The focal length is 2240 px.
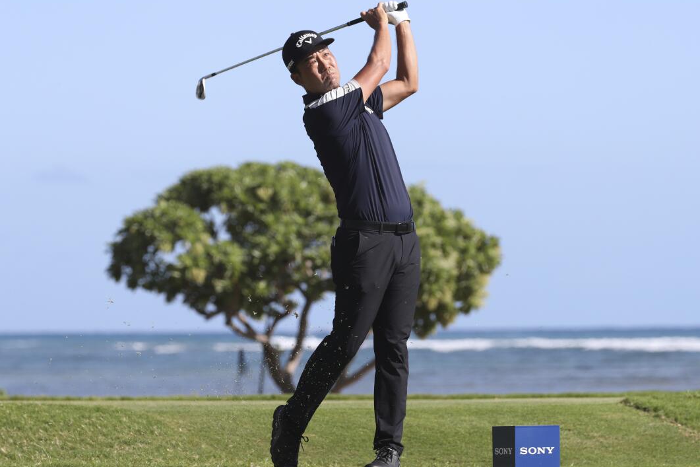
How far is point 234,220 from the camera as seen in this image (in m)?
45.8

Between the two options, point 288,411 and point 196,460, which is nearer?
point 288,411

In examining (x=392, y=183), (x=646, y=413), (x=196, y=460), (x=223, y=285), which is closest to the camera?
(x=392, y=183)

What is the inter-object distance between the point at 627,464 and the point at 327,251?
80.4 feet

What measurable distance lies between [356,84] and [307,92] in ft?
1.68

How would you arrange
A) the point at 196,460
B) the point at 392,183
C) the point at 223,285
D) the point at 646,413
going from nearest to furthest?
the point at 392,183
the point at 196,460
the point at 646,413
the point at 223,285

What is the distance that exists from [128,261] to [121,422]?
25880mm

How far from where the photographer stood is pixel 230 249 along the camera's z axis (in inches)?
1746

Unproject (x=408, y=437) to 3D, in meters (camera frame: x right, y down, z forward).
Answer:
(0.55, 1.95, 21.39)

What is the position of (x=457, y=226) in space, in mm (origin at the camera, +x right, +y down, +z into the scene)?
(2299, -141, 47831)

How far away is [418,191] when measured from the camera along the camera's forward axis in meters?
48.2

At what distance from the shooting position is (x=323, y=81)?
508 inches

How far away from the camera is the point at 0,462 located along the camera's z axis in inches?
746

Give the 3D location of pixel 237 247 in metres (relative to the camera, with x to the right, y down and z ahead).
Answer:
(-2.24, 0.28, 44.73)

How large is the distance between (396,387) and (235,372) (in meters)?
9.84

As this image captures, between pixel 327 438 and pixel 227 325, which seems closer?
pixel 327 438

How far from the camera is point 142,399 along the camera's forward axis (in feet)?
86.6

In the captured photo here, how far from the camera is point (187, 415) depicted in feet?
72.5

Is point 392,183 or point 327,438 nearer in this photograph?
point 392,183

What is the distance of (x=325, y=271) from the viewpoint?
4535cm

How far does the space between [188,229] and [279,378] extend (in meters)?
11.4

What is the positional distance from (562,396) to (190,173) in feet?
69.1

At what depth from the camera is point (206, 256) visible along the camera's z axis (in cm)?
4439
